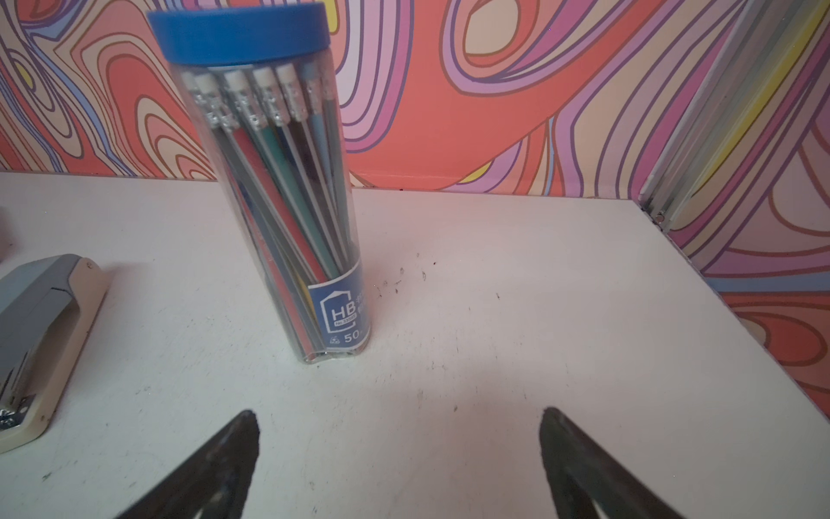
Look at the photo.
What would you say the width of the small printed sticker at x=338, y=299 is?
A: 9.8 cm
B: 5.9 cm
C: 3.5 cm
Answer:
C
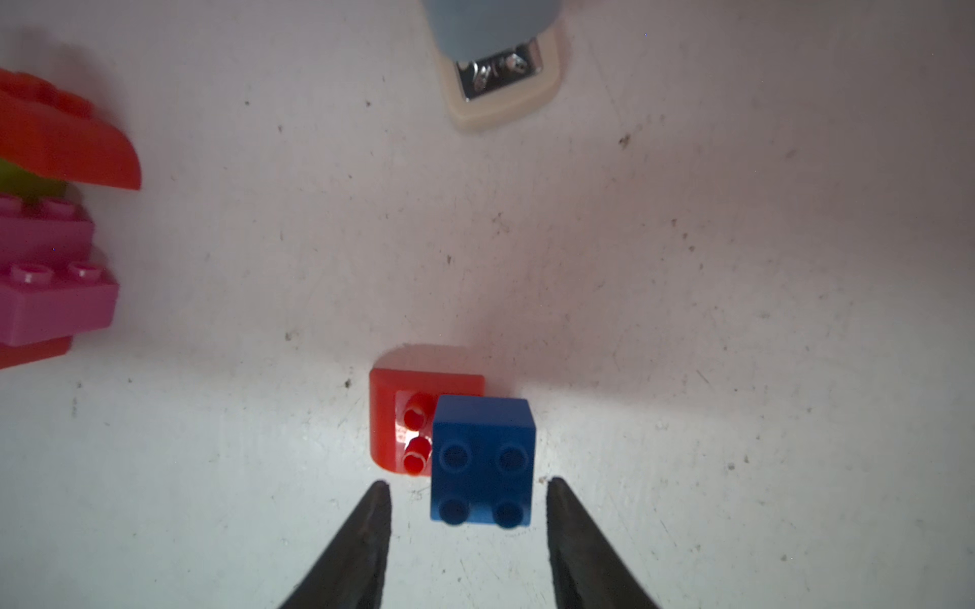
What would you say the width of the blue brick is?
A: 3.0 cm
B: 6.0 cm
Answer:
A
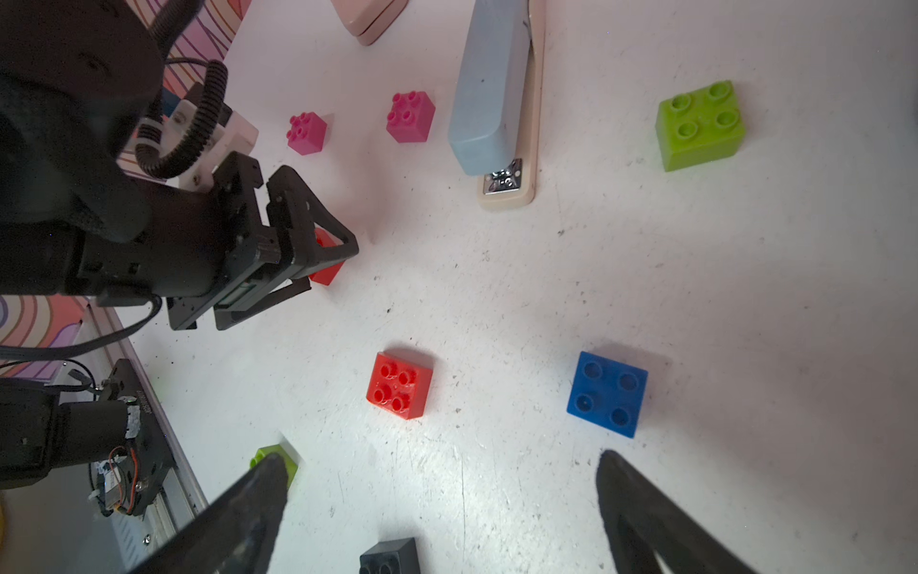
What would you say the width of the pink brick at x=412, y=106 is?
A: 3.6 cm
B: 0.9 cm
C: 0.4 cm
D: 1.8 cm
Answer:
A
